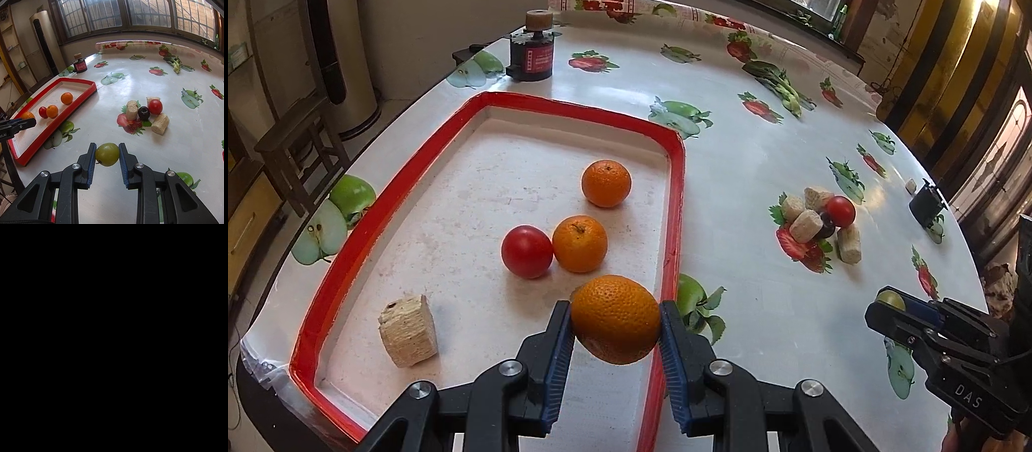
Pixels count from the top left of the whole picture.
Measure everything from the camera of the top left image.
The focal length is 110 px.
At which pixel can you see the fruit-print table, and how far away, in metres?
(138, 83), 0.320 metres

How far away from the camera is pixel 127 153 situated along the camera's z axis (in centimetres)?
9.1

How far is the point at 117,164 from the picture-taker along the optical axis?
16.1cm

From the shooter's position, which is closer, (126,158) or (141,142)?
(126,158)

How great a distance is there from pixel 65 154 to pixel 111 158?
5.21 inches

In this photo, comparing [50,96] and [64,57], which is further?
[64,57]

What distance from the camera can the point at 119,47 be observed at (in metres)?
0.55

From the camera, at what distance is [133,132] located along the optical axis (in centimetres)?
20.0

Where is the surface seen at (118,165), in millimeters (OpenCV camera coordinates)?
(12, 89, 159)

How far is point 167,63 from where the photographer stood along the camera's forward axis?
42.0cm

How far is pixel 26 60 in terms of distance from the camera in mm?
1295

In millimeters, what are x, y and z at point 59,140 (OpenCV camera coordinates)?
(-118, 62, 210)

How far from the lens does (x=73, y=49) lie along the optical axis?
65.01 inches

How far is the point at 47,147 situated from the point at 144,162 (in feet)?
0.68

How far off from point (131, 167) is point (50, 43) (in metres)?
2.13

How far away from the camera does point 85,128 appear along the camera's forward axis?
8.85 inches

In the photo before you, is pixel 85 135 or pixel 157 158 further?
pixel 85 135

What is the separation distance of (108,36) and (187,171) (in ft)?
5.39
